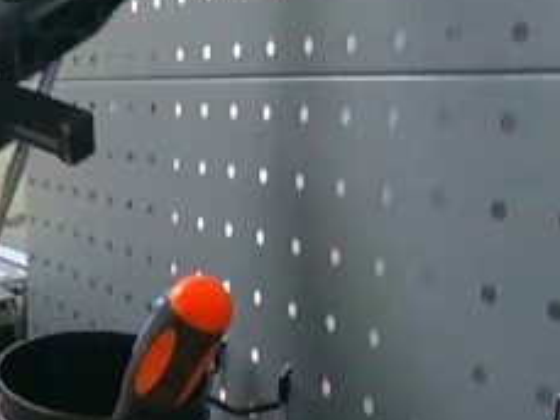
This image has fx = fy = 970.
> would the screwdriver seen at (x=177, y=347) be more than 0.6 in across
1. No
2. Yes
2
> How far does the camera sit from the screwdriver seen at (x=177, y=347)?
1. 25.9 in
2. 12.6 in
2
